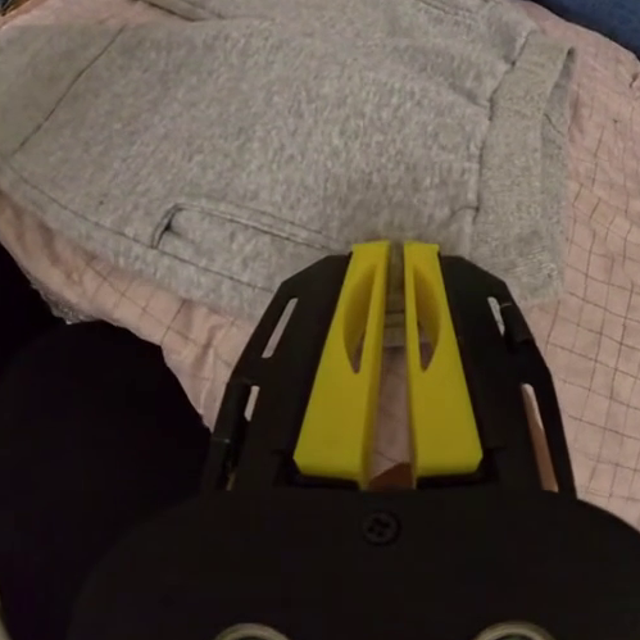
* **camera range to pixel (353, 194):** 29.1 centimetres
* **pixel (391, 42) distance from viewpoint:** 37.2 centimetres
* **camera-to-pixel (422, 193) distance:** 29.5 centimetres
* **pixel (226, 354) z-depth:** 27.0 centimetres
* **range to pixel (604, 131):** 34.8 centimetres
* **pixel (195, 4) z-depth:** 40.2 centimetres
